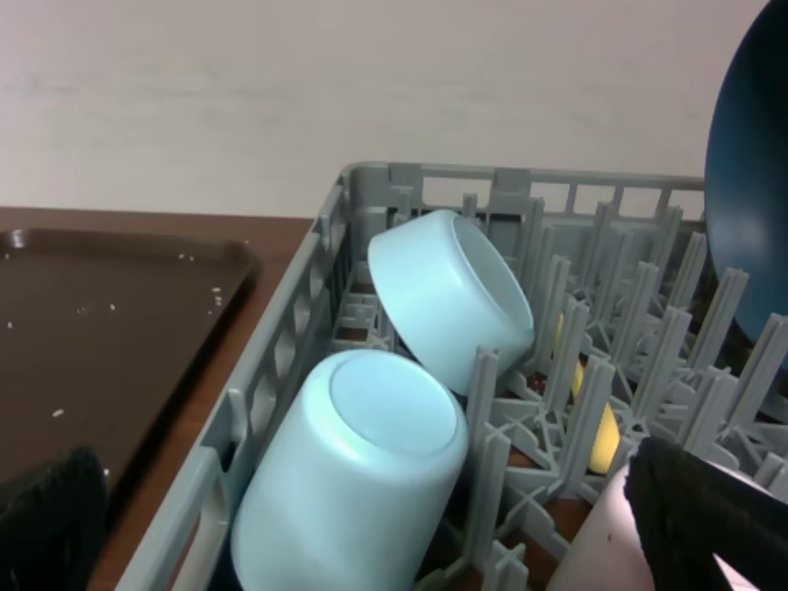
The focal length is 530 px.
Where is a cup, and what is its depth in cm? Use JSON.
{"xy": [347, 468], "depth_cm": 15.6}
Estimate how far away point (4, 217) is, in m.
0.631
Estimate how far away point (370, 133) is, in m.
0.575
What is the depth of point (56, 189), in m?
0.647
